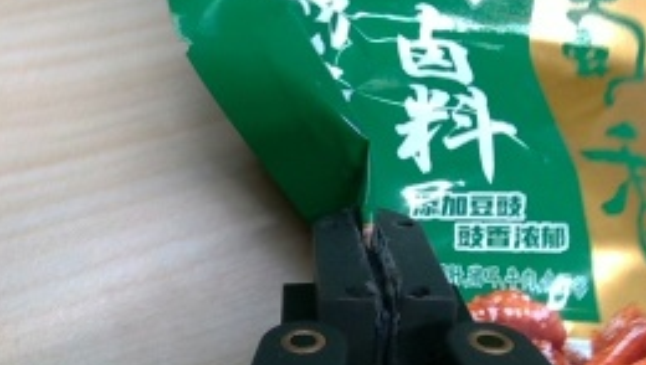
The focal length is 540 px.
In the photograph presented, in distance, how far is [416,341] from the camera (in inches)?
3.03

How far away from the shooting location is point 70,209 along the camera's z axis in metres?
0.131

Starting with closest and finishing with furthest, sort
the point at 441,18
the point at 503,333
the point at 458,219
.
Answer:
the point at 503,333
the point at 458,219
the point at 441,18

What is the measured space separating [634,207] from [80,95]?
15.0 cm

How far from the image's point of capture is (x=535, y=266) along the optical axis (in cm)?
10.9

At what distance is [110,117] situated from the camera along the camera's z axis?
144 millimetres

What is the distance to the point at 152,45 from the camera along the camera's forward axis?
6.18 inches

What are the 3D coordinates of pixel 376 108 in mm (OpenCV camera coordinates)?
(12, -16, 120)

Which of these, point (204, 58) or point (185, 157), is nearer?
point (204, 58)

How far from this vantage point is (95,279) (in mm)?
123

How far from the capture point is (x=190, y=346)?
118 millimetres

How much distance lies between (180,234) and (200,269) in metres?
0.010

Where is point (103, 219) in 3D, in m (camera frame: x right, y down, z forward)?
(-0.054, 0.009, 0.130)

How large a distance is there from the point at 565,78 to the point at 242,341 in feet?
0.365

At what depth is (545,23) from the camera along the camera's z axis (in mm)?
152

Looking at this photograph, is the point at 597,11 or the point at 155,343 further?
the point at 597,11

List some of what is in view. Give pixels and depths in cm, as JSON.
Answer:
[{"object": "snack pouch", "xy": [483, 98], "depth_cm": 12.8}]

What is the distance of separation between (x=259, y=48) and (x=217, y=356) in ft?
0.221
